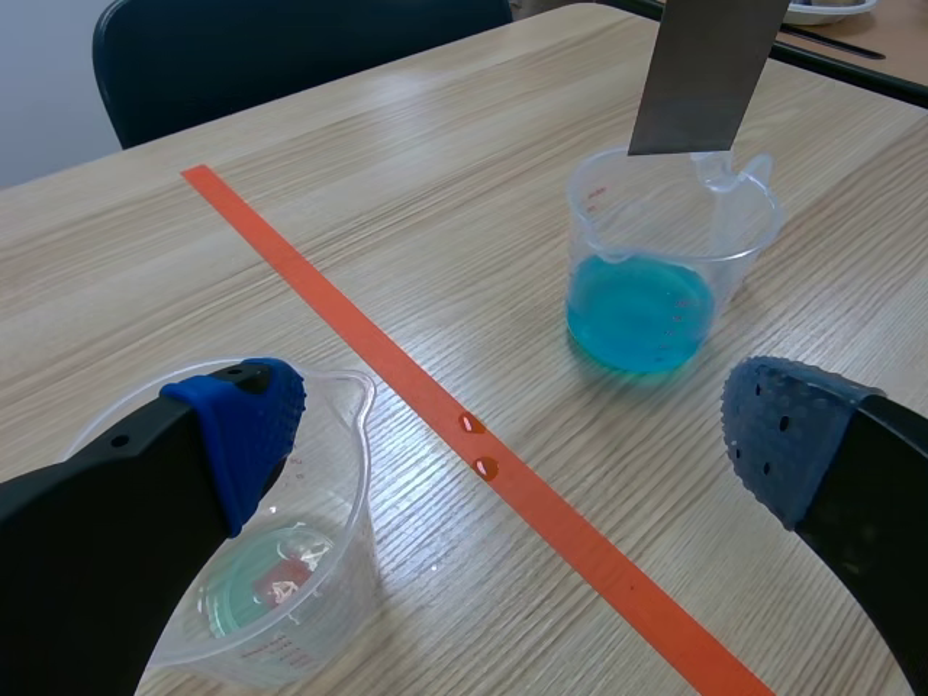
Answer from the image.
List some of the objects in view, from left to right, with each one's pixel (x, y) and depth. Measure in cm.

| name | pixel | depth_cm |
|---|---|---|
| dark chair | [163, 67] | 48.1 |
| clear plastic measuring cup | [277, 601] | 22.0 |
| clear plastic measuring cup | [619, 312] | 27.0 |
| orange tape strip | [692, 650] | 21.0 |

